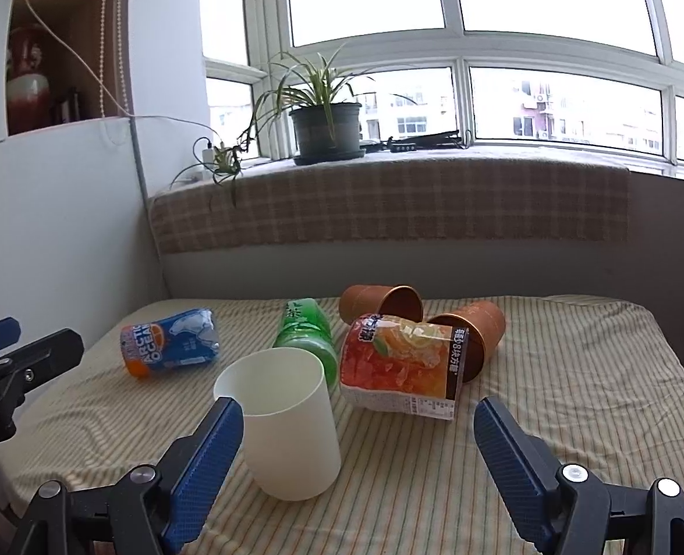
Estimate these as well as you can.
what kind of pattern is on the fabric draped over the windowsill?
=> a plaid check
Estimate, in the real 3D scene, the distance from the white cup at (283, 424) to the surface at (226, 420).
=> 0.105 metres.
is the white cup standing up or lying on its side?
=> the white cup is standing upright.
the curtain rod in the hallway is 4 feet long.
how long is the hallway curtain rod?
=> the hallway curtain rod is 4 feet long.
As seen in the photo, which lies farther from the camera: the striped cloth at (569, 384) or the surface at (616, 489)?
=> The striped cloth at (569, 384).
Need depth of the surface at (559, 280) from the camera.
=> 0.526 metres.
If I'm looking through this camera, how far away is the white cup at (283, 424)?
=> 0.191 metres.
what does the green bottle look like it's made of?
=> it looks like it's made of plastic.
